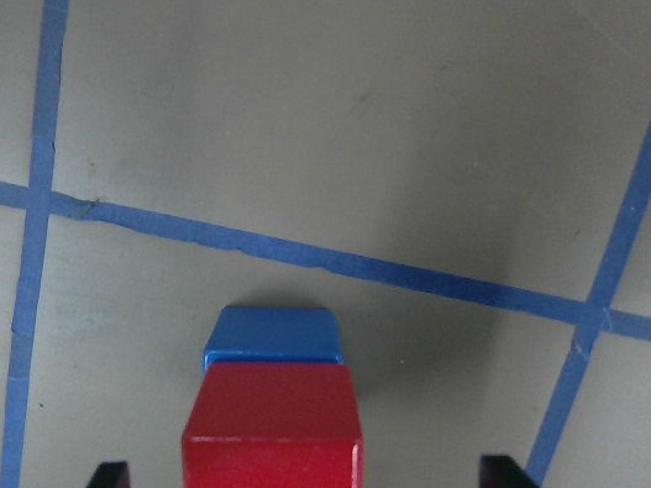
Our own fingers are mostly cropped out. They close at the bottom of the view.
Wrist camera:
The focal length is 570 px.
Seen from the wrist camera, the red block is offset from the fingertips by 8mm to the left.
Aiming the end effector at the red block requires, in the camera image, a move up.
